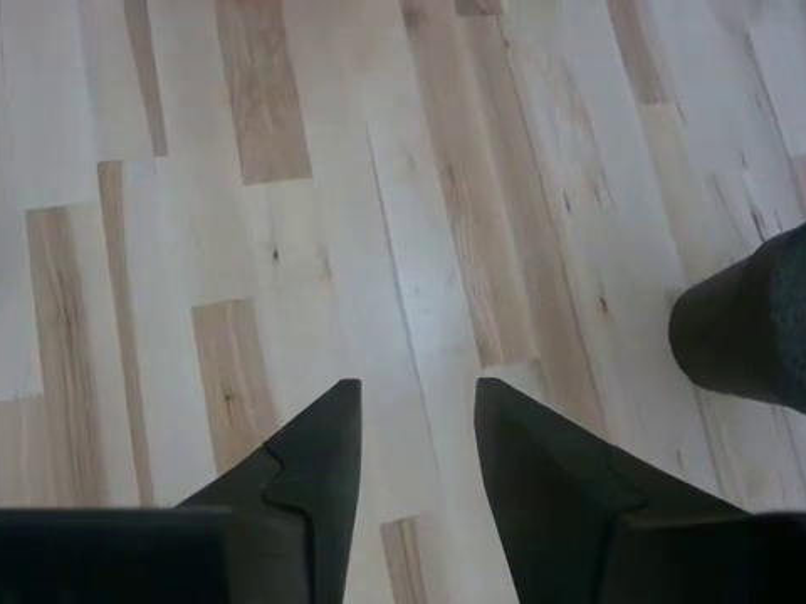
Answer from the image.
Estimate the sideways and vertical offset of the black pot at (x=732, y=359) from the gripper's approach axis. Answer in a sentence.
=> Move the gripper 0.216 m right and 0.095 m down.
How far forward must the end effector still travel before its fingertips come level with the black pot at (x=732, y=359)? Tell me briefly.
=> 0.210 m from the fingertips.
